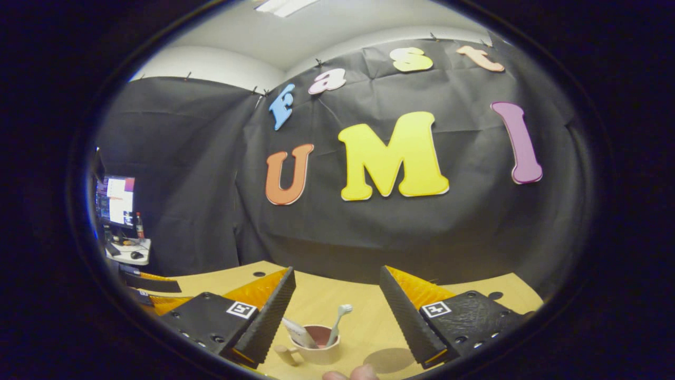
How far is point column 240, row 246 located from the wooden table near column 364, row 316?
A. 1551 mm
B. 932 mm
B.
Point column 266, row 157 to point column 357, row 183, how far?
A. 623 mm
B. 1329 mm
A.
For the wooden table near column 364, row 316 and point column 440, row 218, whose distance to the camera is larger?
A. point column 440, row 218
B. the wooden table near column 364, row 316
A.
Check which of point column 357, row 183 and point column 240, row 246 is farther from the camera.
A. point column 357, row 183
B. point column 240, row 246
B.
